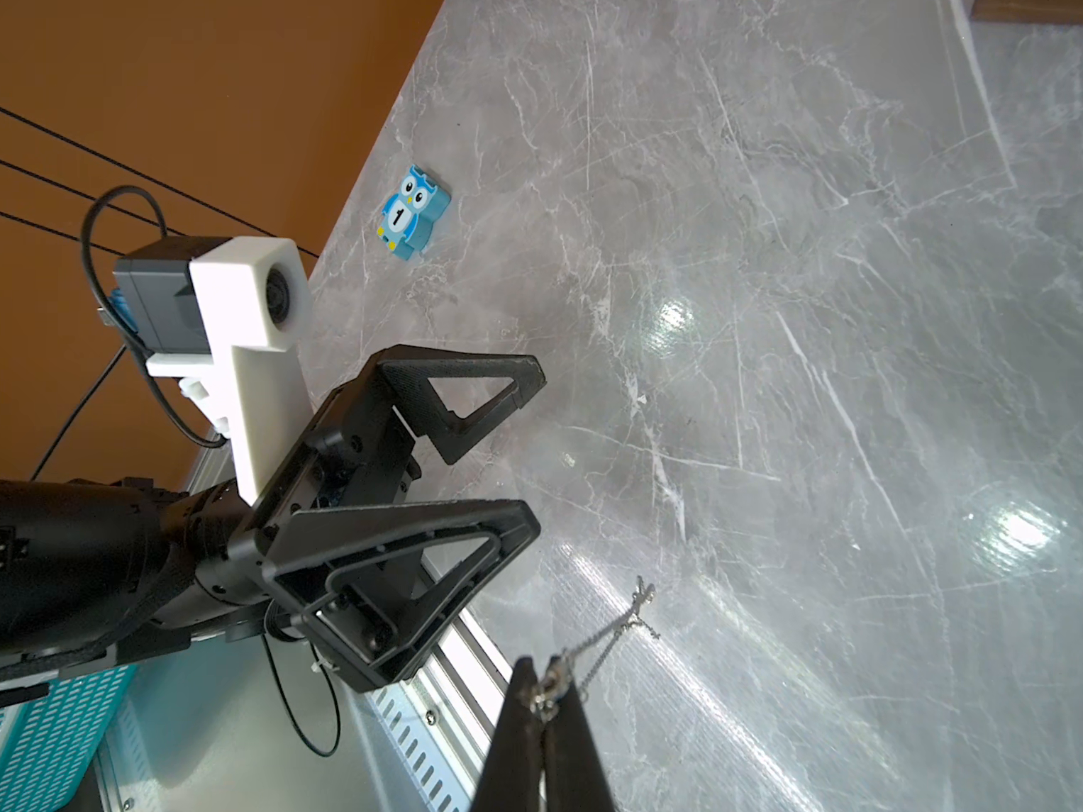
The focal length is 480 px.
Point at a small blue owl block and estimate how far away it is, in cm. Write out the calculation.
Position in the image: (417, 203)
Opposite edges: (388, 247), (435, 182)
Apparent span = √((435 - 388)² + (247 - 182)²) = 80 px
Real span ≈ 7.0 cm
Depth = focal length × real span / apparent span = 480 × 7.0 / 80 = 42.0 cm
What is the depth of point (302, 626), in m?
0.15
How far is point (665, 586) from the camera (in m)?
0.29
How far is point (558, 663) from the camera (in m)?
0.09
